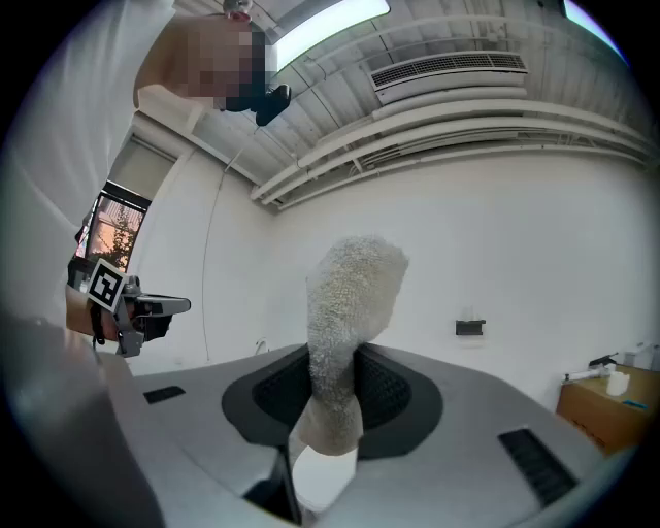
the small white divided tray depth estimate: Not visible.
closer to viewer the fluffy cloth vs point (274, 172): The fluffy cloth.
farther from viewpoint point (448, 215) vs point (351, 217): Point (351, 217).
